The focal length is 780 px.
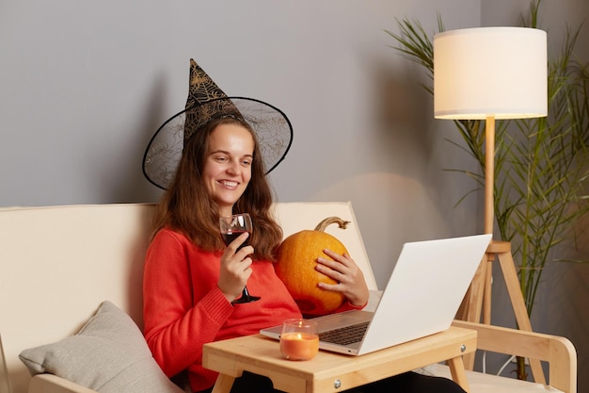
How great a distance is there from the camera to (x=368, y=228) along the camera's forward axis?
10.6 feet

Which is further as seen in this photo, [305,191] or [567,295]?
[567,295]

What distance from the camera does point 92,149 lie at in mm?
2174

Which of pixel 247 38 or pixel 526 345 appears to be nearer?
pixel 526 345

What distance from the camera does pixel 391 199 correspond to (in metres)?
3.34

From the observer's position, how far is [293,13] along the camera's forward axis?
2.83 meters

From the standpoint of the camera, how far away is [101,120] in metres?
2.19

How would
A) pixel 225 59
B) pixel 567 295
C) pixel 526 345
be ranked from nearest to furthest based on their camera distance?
1. pixel 526 345
2. pixel 225 59
3. pixel 567 295

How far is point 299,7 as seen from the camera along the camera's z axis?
9.37 feet

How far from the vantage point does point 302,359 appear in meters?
1.40

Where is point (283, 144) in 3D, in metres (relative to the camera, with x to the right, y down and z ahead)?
(-0.03, -0.16, 2.34)

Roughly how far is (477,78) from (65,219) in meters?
1.58

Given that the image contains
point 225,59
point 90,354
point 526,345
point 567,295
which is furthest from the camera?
point 567,295

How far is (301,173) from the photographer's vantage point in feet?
9.48

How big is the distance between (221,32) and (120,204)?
2.79 feet

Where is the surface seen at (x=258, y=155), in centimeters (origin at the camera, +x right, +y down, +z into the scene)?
(-10, -11, 217)

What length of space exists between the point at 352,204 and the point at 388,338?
1.67 meters

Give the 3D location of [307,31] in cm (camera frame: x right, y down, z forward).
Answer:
(5, -61, 289)

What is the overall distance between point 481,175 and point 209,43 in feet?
5.69

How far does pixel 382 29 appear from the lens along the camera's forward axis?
324 centimetres

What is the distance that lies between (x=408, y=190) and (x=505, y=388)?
4.78ft

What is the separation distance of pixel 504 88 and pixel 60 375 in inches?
72.7

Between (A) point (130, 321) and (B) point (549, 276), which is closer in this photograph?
(A) point (130, 321)
